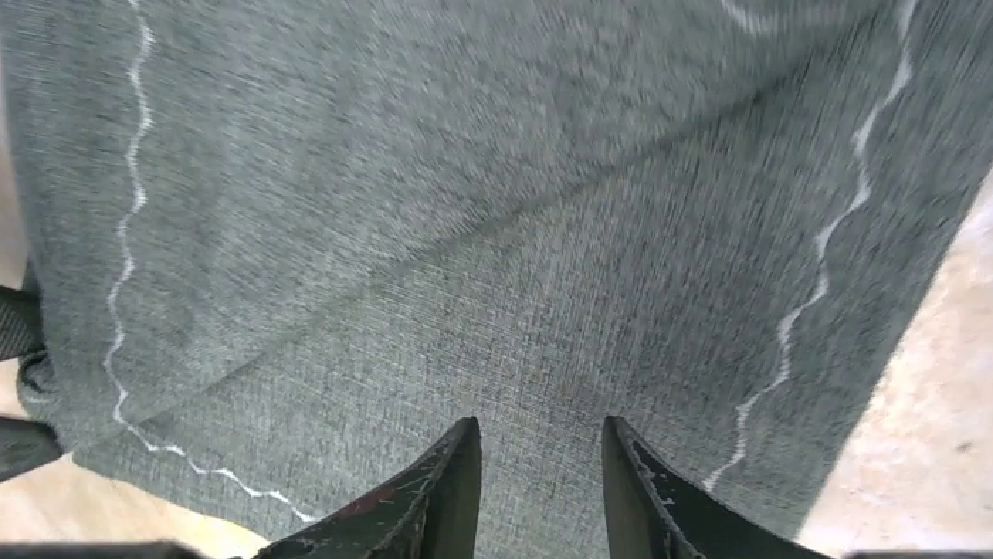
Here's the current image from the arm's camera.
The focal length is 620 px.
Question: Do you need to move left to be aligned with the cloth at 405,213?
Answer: Yes

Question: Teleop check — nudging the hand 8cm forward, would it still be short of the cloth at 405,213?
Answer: No

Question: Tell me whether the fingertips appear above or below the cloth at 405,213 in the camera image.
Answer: Below

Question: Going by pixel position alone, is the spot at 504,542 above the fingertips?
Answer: No

